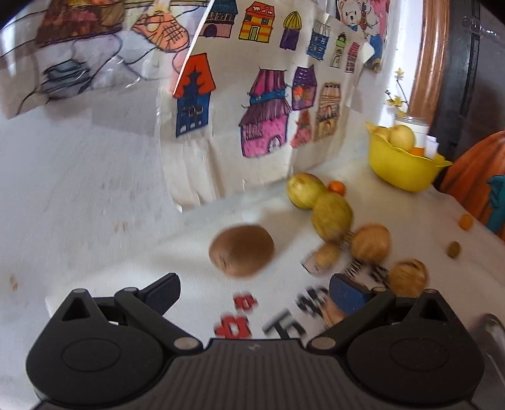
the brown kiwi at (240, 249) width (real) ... 0.059 metres
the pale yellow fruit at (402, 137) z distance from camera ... 0.350 metres
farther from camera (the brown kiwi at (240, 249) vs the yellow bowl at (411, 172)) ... The yellow bowl
